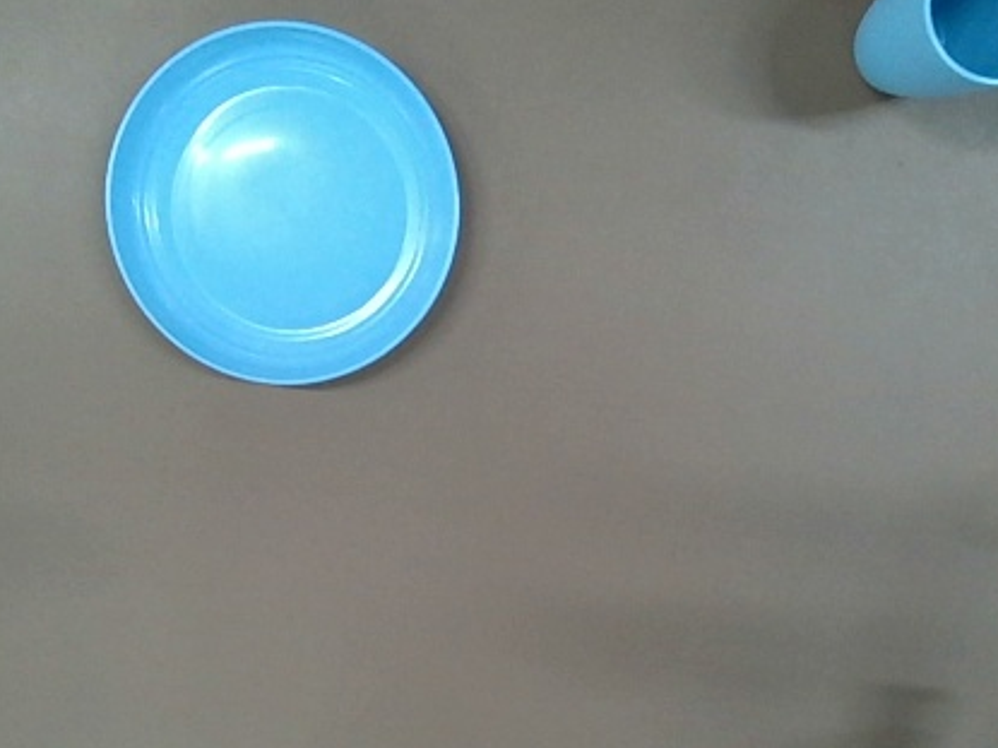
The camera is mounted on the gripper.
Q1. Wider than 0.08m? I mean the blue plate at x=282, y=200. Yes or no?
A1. Yes

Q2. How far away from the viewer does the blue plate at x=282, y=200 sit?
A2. About 53.9cm

